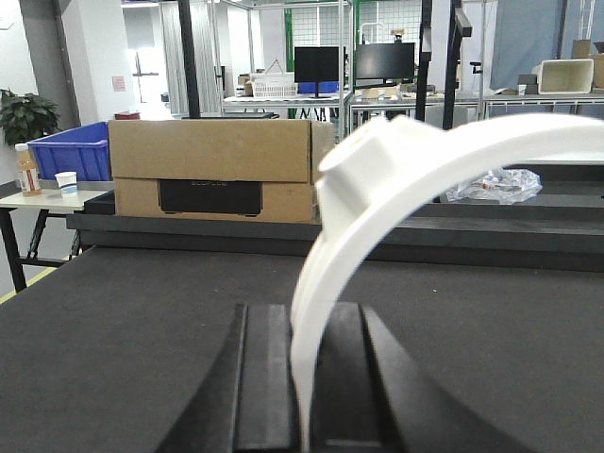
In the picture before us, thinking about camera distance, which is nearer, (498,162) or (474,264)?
(498,162)

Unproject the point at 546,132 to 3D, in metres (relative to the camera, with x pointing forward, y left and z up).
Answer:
(0.078, -0.041, 0.013)

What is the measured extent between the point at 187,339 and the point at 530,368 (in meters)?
0.49

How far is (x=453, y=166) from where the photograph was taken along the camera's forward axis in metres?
0.08

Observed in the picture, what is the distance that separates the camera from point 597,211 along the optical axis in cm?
102.8

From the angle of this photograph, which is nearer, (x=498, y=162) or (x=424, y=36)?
(x=498, y=162)

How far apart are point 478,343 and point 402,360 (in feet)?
2.19

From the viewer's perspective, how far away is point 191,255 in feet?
3.39

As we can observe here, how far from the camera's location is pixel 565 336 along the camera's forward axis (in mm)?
691

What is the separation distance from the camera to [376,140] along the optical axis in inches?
3.46

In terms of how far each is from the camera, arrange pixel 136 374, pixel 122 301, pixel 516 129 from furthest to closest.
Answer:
pixel 122 301 → pixel 136 374 → pixel 516 129

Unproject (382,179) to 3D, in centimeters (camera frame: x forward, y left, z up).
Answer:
(8.4, -1.5, 0.6)

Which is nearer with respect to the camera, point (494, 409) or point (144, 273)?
point (494, 409)

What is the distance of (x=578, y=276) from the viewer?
2.816 ft

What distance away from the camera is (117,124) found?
39.93 inches

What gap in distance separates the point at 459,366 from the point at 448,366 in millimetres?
14

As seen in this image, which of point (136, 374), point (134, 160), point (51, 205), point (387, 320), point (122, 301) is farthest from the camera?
point (51, 205)

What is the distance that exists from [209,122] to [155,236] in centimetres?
29.4

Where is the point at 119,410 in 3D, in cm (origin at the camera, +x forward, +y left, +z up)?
(59.1, 22.7, -25.0)

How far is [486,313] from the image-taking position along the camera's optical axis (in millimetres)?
759

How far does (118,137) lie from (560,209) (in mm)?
987

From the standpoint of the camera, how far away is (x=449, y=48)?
1685mm

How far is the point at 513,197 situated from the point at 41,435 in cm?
137.6
